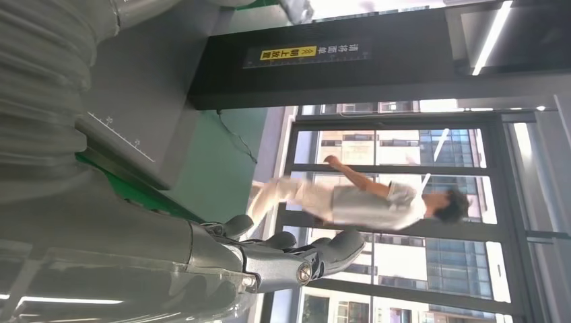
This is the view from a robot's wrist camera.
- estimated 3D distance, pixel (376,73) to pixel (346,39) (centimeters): 7.9
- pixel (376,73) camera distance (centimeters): 38.2
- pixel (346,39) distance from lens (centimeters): 42.1
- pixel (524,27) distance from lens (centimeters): 35.6
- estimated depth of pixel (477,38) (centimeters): 36.7
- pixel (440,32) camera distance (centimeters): 38.5
